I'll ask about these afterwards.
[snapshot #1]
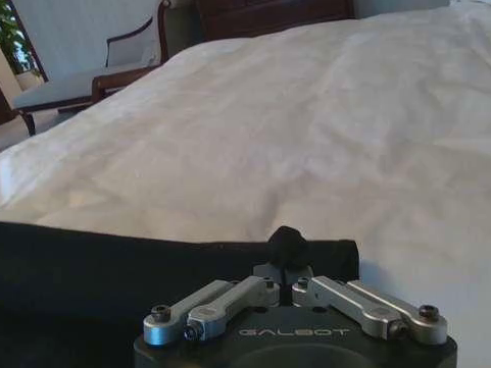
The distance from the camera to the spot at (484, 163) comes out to 380 millimeters.
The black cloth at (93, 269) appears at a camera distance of 282 millimeters.
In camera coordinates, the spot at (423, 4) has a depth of 2938 millimeters.
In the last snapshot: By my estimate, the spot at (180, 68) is 1185 millimeters from the camera.
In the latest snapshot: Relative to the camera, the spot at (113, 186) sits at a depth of 529 millimeters.
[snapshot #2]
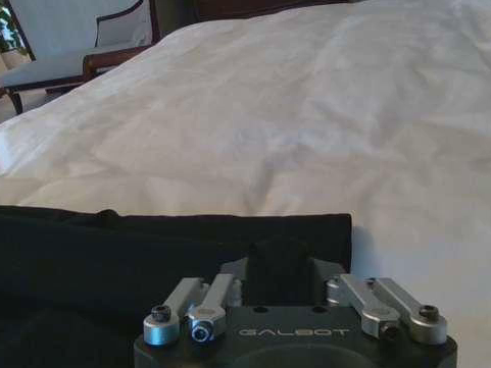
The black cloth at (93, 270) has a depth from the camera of 284 millimeters.
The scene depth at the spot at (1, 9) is 4717 millimeters.
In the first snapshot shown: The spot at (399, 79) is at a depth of 615 millimeters.
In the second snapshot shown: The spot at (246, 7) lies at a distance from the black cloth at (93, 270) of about 2968 millimeters.
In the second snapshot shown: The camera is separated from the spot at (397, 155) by 408 millimeters.
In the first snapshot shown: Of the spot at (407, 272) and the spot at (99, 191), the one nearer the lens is the spot at (407, 272).
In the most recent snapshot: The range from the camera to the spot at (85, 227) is 317 millimeters.
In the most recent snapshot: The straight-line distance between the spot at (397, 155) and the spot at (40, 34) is 4533 millimeters.
